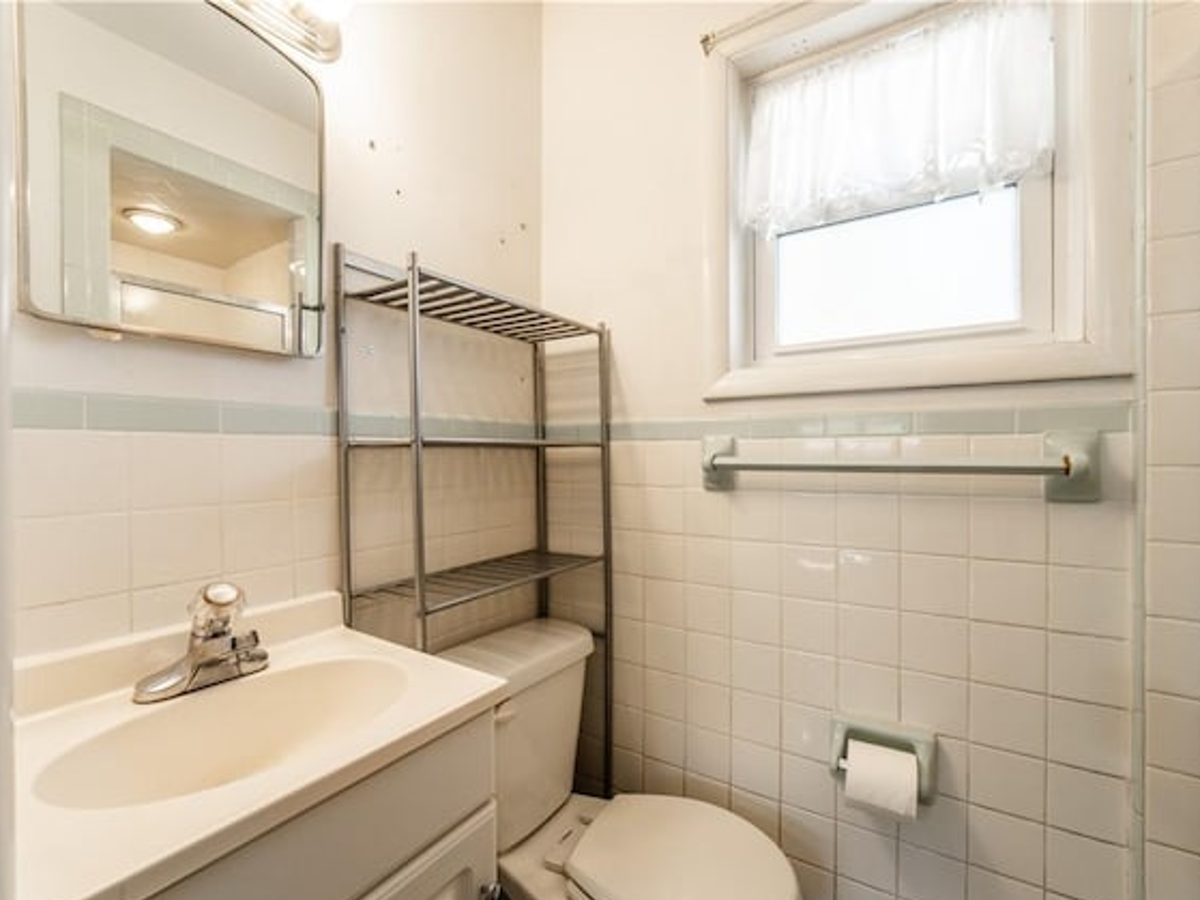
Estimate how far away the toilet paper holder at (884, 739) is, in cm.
106.1
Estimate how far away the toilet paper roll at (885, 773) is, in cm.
99.5
